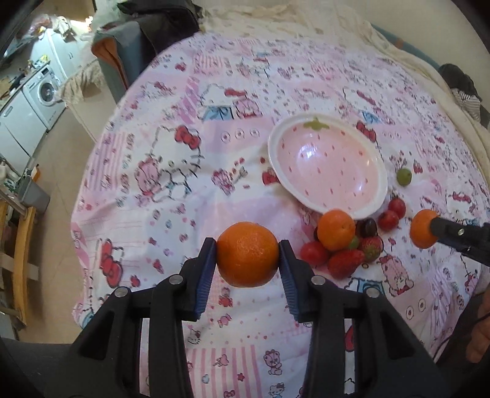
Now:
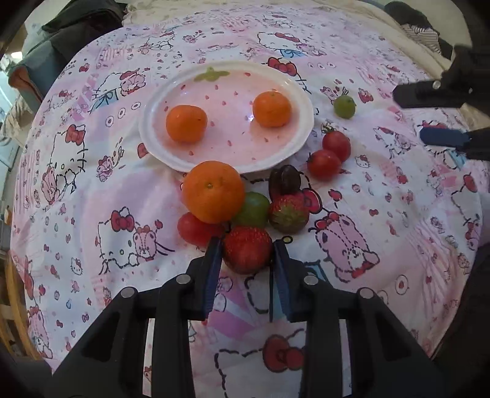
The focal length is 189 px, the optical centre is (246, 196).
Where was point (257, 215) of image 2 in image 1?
[354, 248]
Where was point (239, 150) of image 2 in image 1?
[338, 198]
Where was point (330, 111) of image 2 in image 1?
[394, 179]
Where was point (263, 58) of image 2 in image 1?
[353, 119]
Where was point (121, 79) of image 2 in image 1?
[227, 95]
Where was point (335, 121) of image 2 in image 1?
[397, 187]
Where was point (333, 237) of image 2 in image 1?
[390, 268]
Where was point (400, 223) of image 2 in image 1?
[425, 267]
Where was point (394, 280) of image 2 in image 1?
[418, 301]
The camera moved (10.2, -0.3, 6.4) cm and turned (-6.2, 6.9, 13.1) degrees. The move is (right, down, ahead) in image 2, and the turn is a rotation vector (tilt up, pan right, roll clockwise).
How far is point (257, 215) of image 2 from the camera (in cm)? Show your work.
In image 1: (354, 248)
Lens distortion: too large to triangulate
Estimated depth ≈ 14.2 cm
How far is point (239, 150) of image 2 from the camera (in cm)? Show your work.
In image 1: (338, 198)
Lens distortion: too large to triangulate
Estimated depth ≈ 19.3 cm
